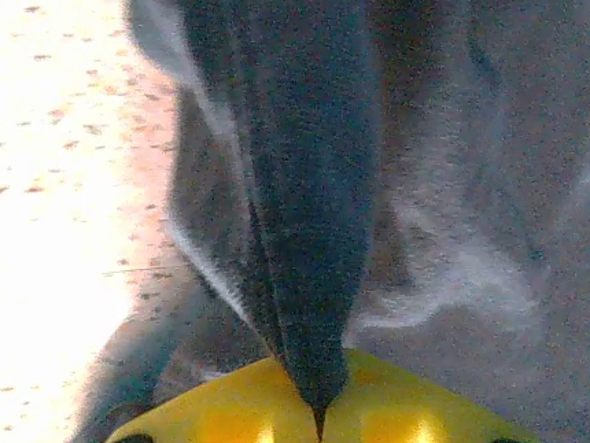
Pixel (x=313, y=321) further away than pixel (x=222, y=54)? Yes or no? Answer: No.
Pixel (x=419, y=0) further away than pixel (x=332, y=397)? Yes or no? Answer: Yes.
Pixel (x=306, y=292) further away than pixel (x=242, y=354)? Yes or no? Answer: No.
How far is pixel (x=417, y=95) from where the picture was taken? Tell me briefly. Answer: Around 0.148 meters.
